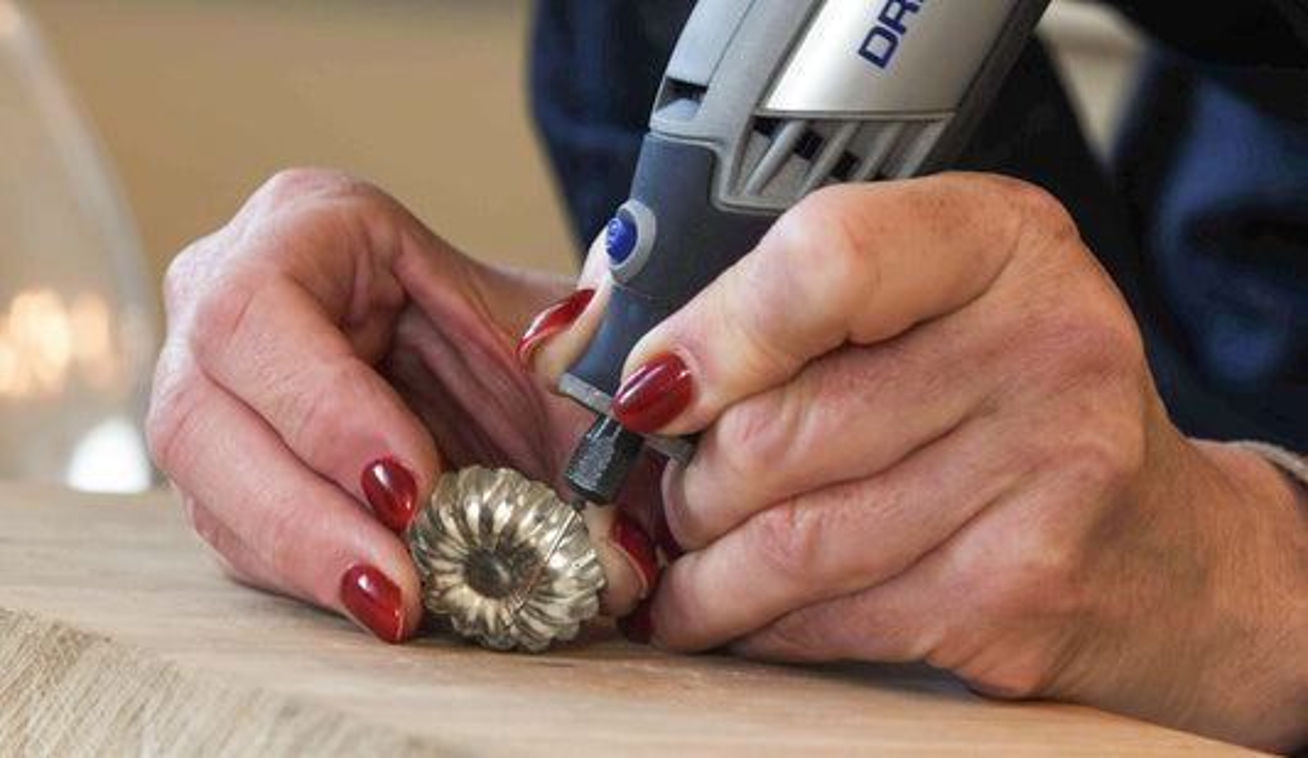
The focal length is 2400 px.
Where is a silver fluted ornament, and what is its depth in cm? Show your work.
Position in the image: (504, 560)
Edge pixels: (428, 504), (587, 619)
Span in pixels = sqrt((587 - 428)^2 + (619 - 504)^2) = 196 px
Real span: about 3.2 cm
Distance = focal length * real span / span in pixels = 2400 * 3.2 / 196 = 39.2 cm
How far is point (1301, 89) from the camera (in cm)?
52.4
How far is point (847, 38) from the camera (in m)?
0.361
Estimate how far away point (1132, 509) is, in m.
0.387
